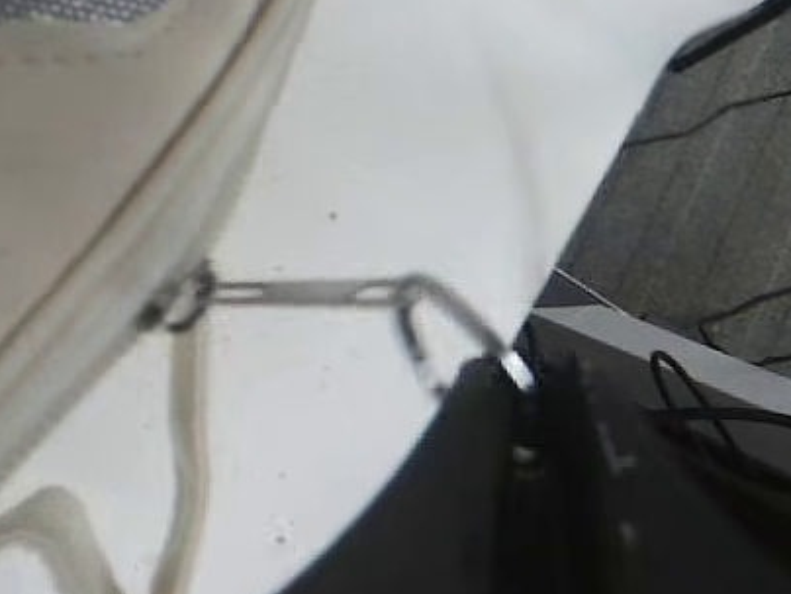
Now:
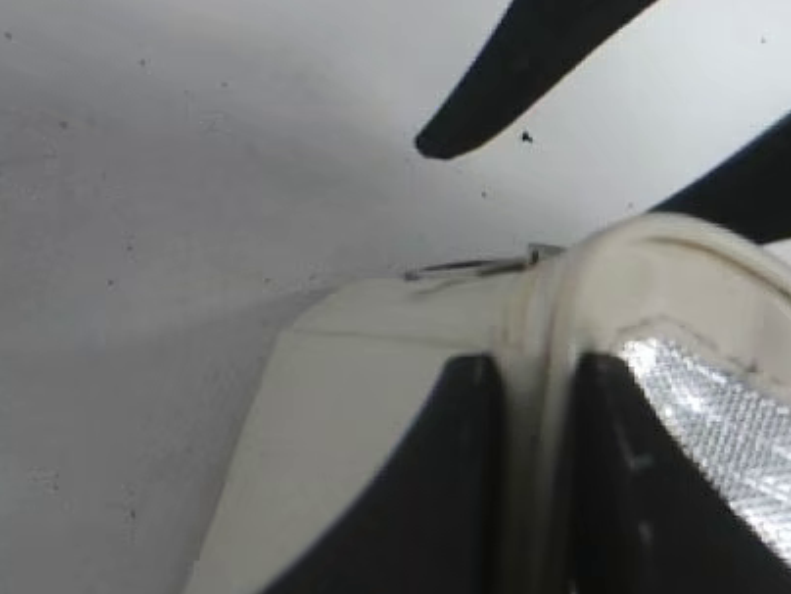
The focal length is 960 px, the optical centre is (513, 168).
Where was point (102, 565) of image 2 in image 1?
out of view
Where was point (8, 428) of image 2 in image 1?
out of view
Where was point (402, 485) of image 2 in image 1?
on the gripper
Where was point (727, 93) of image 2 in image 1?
out of view
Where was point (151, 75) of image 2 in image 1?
out of view
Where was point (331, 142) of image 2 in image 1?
out of view
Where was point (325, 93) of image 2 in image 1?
out of view
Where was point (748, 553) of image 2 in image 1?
on the gripper
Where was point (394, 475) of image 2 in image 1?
on the gripper
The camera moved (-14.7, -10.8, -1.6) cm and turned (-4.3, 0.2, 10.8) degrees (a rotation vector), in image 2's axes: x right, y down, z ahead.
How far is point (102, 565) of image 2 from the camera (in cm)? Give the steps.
In image 1: out of view, so can't triangulate
Estimated depth ≈ 21.9 cm
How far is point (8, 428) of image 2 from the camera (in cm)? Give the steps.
In image 1: out of view, so can't triangulate
Estimated depth ≈ 21.7 cm
